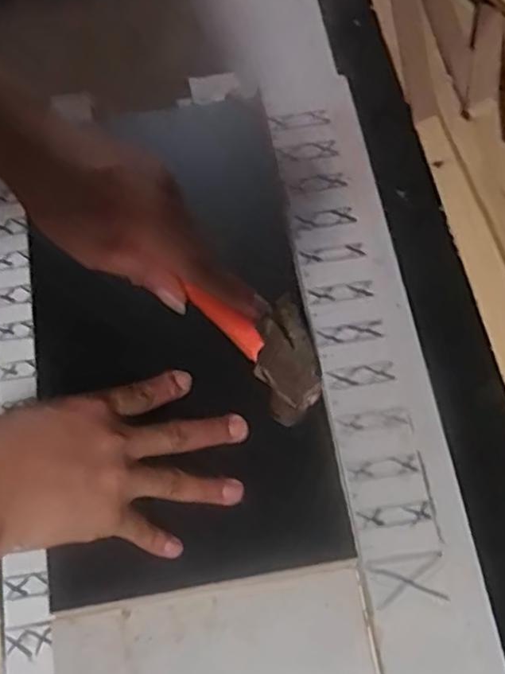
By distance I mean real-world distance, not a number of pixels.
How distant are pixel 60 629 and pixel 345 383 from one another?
0.233 metres

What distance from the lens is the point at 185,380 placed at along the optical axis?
40.6 cm

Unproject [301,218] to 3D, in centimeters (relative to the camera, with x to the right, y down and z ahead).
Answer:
(3.7, -8.0, 47.1)

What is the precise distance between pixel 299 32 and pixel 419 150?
15.2cm

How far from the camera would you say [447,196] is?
1.802 ft

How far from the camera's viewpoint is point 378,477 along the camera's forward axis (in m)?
0.376

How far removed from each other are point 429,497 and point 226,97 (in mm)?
345

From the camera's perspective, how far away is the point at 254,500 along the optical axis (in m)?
0.376

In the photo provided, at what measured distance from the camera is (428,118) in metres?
0.580

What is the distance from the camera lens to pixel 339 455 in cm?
38.6

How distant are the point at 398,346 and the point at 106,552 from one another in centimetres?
23.0

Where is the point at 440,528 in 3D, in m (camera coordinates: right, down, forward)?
(0.114, 0.118, 0.361)

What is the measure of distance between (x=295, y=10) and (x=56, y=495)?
19.80 inches

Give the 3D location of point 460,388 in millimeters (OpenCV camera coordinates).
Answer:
(147, 39, 433)

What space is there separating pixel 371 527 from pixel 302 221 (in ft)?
0.738

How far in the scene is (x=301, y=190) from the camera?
0.485 metres

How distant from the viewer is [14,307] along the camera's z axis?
487 millimetres

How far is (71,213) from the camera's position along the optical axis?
1.126ft
